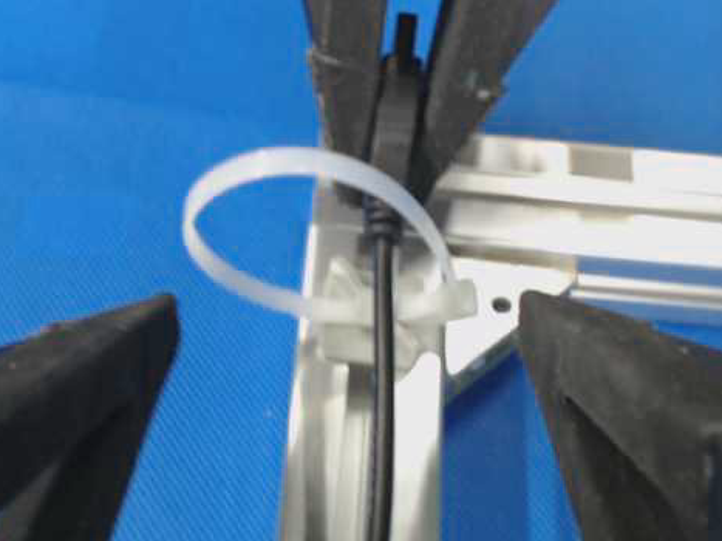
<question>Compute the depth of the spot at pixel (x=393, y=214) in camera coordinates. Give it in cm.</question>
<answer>17.2 centimetres</answer>
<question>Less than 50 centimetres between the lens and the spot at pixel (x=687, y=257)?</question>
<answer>Yes</answer>
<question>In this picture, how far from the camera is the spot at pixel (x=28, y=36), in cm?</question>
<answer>26.0 centimetres</answer>
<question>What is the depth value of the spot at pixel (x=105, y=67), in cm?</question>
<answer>25.7 centimetres</answer>
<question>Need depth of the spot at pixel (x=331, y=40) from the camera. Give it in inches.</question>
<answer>6.0 inches</answer>
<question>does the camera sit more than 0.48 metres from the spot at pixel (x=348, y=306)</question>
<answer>No</answer>
